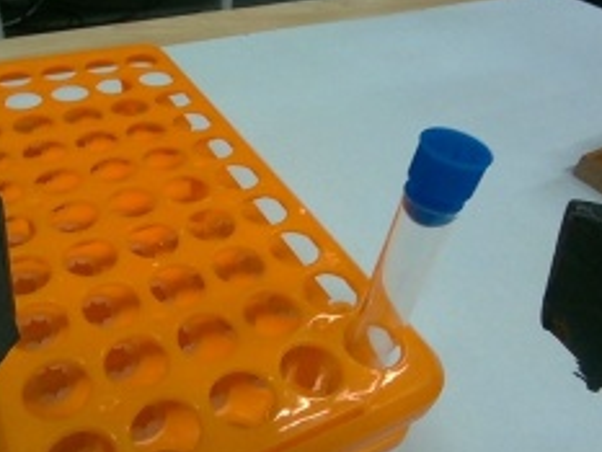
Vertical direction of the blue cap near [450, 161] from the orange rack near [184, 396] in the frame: up
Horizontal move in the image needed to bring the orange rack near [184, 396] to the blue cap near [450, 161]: right.
